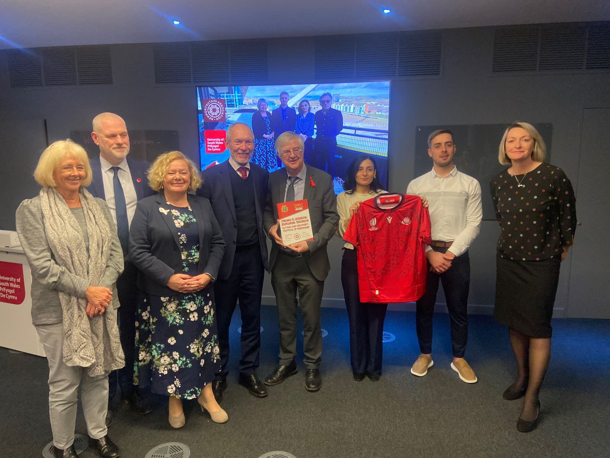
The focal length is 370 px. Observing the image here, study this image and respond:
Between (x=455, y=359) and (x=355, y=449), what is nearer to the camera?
(x=355, y=449)

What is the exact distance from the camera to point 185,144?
13.9 feet

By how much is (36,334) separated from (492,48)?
488cm

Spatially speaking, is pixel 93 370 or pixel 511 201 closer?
pixel 93 370

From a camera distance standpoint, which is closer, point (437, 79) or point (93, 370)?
point (93, 370)

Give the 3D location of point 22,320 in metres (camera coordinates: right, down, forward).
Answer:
(-2.38, 0.77, 3.14)

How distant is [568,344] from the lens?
3.29 m

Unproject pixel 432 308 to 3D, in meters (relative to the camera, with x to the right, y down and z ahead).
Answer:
(0.95, 0.59, 2.78)

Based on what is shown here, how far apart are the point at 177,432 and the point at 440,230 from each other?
2096 millimetres

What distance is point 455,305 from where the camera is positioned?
8.75 ft

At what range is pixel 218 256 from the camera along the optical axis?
2.24 m

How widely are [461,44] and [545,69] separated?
0.84 meters

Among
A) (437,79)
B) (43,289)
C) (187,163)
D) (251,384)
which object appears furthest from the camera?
(437,79)

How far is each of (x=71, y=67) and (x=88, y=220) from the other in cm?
337

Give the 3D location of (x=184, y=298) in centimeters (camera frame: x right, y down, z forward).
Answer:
(-68, 39, 211)

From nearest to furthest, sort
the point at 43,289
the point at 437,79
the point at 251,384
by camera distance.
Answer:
the point at 43,289 → the point at 251,384 → the point at 437,79

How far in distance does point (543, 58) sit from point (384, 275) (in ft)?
9.47

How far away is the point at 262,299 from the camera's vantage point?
176 inches

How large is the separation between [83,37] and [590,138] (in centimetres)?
529

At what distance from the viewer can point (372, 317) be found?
262 centimetres

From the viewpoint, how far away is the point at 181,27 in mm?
3639

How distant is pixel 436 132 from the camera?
8.43 feet

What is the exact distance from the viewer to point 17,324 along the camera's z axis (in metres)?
3.16
